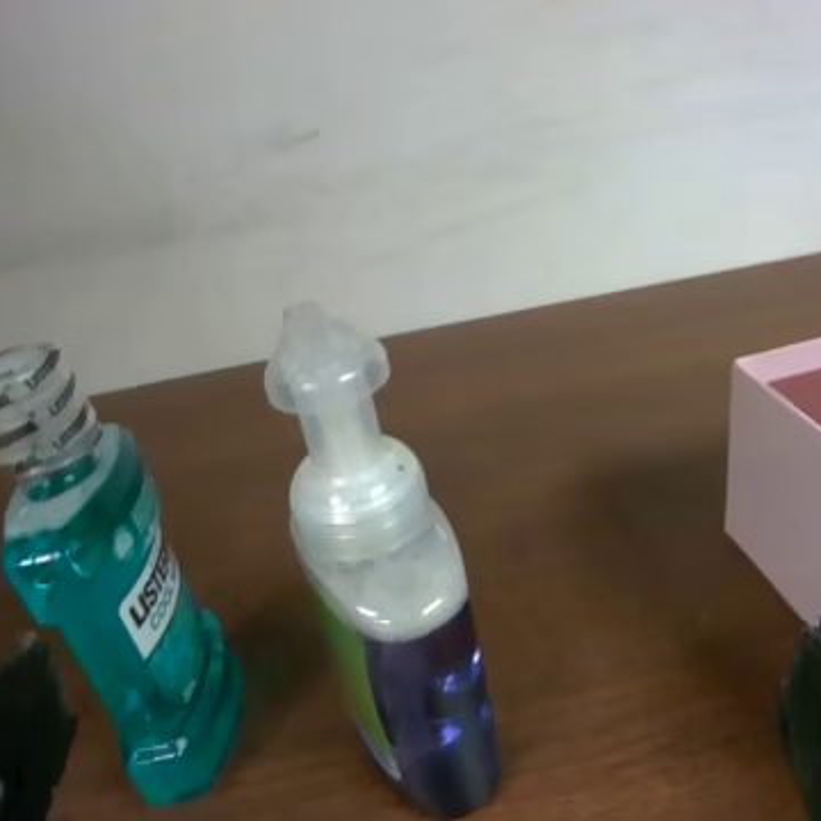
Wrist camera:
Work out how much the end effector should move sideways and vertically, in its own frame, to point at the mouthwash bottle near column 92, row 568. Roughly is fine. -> 0.11 m to the left, 0.07 m down.
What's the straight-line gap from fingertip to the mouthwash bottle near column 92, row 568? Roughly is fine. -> 0.17 m.
